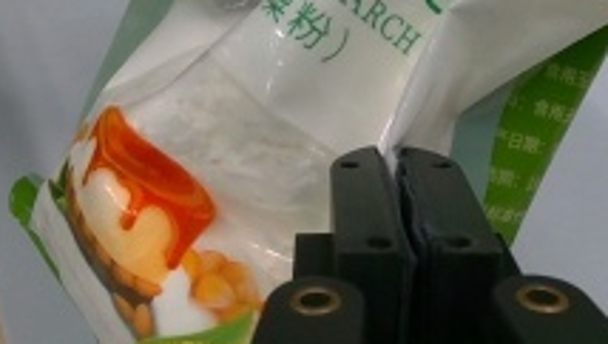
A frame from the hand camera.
**Question:** At which pixel can you see the bag, and how far away, in m?
**Answer:** <305, 86>, 0.109 meters

**Question:** From this vantage point, how far off is the spot at <24, 41>?
**Answer:** 0.312 meters

**Question:** Distance of the spot at <115, 24> relative to the spot at <55, 100>?
**Answer:** 0.056 meters

